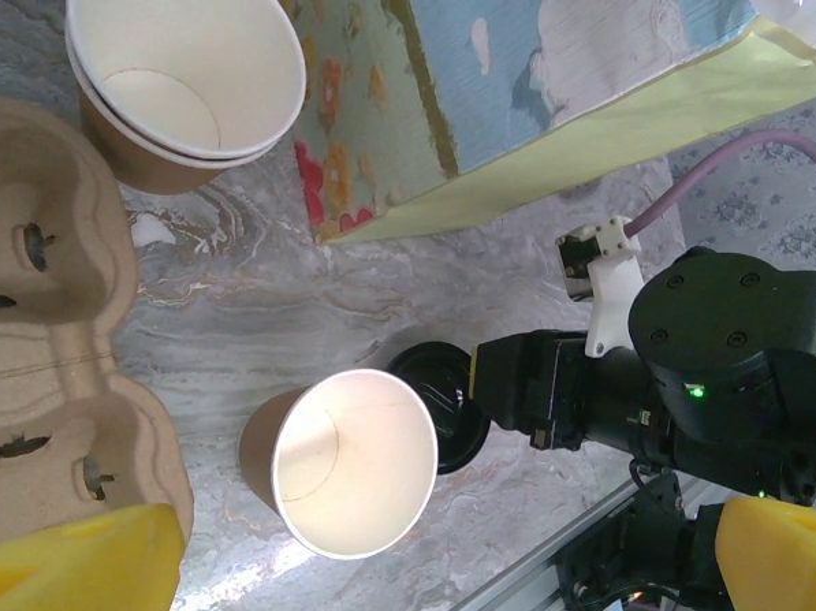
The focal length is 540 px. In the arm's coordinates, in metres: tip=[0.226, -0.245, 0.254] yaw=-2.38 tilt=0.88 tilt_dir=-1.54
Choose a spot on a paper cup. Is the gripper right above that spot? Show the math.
Paper cup: pixel (339, 454)
Spot straight below the gripper: (184, 461)
Gap right in the image ~ 0.102 m
Gap up in the image ~ -0.003 m
Image right, in the arm's axes = (cos(yaw), sin(yaw)) = (cos(-2.38), sin(-2.38)) = (-0.724, -0.690)
Image up, in the arm's axes = (-sin(yaw), cos(yaw)) = (0.690, -0.724)
Move = gap right * image right + gap up * image up = 0.102 * (-0.724, -0.690) + (-0.003) * (0.690, -0.724) = (-0.076, -0.068) m
Target = tip + move = (0.226, -0.245) + (-0.076, -0.068) = (0.150, -0.313) m
Distance to move = sqrt((-0.076)**2 + (-0.068)**2) = 0.102 m
Lined up (within 0.02 m)? 0.102 >= 0.02, so no
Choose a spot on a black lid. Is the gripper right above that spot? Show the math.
Black lid: pixel (436, 368)
Spot straight below the gripper: (184, 461)
Gap right in the image ~ 0.171 m
Gap up in the image ~ 0.054 m
Image right, in the arm's axes = (cos(yaw), sin(yaw)) = (cos(-2.38), sin(-2.38)) = (-0.724, -0.690)
Image up, in the arm's axes = (-sin(yaw), cos(yaw)) = (0.690, -0.724)
Move = gap right * image right + gap up * image up = 0.171 * (-0.724, -0.690) + 0.054 * (0.690, -0.724) = (-0.087, -0.157) m
Target = tip + move = (0.226, -0.245) + (-0.087, -0.157) = (0.139, -0.402) m
Distance to move = sqrt((-0.087)**2 + (-0.157)**2) = 0.179 m
Lined up (within 0.02 m)? 0.179 >= 0.02, so no
